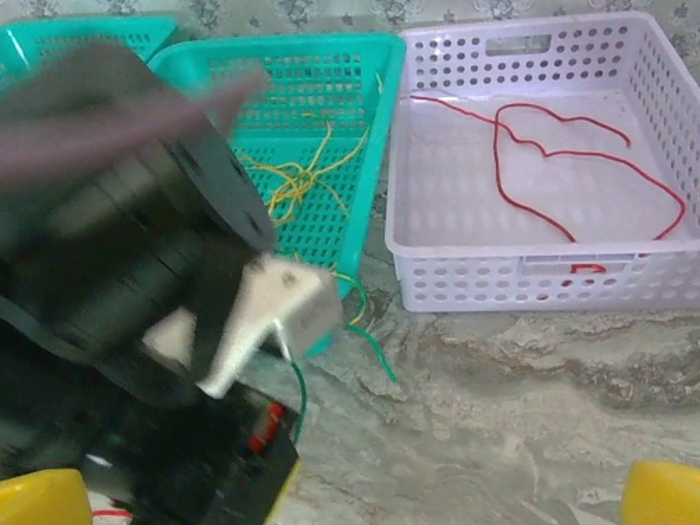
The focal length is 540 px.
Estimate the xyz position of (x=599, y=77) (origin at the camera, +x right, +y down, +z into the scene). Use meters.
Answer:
(0.271, -0.201, 0.596)

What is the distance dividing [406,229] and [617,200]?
0.627 ft

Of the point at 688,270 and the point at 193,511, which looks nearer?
the point at 193,511

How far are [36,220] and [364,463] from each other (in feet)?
0.937

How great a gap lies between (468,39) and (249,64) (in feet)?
0.766

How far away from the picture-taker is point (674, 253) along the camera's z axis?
0.345 meters

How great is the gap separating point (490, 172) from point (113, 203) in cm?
46.1

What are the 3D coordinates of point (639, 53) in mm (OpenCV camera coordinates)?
(295, -212, 557)

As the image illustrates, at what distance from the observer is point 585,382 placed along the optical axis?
37.2 cm

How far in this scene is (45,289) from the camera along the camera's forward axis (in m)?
0.123

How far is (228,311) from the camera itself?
0.149 meters

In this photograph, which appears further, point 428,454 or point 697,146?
point 697,146

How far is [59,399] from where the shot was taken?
0.512 feet

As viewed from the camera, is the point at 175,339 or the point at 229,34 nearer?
the point at 175,339

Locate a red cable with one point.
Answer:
[572,153]

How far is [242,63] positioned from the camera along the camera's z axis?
57.6 centimetres

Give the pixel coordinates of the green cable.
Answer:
(297, 372)

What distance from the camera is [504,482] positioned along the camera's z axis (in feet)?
1.089

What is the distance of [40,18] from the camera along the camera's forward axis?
2.380ft
